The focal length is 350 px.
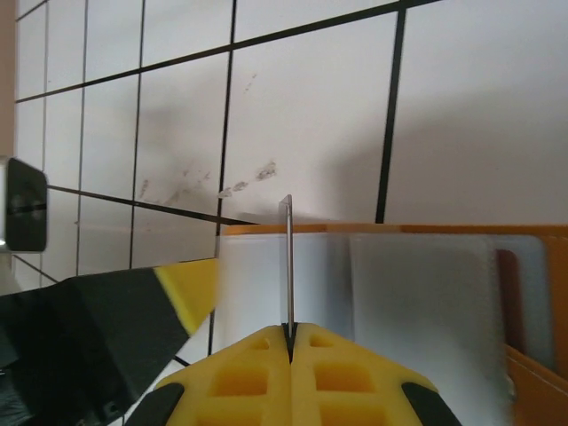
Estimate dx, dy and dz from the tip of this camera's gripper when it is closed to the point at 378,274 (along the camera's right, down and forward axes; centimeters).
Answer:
(3.6, -1.1, 4.9)

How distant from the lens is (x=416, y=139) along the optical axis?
137 millimetres

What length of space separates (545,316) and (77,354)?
17.8cm

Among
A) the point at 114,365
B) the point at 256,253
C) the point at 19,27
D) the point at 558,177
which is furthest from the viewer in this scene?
the point at 19,27

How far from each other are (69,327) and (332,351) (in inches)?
5.06

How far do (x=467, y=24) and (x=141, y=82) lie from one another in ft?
0.728

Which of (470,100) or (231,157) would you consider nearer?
(470,100)

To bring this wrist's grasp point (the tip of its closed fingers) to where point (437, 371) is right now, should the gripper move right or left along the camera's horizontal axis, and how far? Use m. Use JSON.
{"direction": "right", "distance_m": 0.054}

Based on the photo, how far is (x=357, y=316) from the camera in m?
0.143

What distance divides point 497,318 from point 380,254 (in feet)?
0.151

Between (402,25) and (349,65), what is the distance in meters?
0.026

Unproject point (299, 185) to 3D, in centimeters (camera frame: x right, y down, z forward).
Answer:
(0.8, -1.6, 17.2)

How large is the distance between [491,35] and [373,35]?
0.046 m

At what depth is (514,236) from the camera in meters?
0.117

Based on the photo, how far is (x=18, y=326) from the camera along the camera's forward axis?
130mm

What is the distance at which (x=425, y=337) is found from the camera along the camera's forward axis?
0.128 m

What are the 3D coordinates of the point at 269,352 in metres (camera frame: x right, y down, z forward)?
(-0.003, 0.029, 0.074)

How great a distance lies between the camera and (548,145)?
4.38 inches

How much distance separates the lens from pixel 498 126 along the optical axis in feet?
0.393

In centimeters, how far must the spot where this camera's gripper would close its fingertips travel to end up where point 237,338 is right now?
11.7

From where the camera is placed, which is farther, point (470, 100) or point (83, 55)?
point (83, 55)

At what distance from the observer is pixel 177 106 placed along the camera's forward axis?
0.768 feet

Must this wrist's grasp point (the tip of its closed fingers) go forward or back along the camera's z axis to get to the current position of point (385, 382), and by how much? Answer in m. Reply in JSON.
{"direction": "back", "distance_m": 0.030}

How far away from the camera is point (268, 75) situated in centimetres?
18.4

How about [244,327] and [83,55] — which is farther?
[83,55]

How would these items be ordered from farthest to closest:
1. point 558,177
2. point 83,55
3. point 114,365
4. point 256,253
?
point 83,55, point 256,253, point 114,365, point 558,177

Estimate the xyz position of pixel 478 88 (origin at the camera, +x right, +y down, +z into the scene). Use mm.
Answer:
(69, -46, 123)
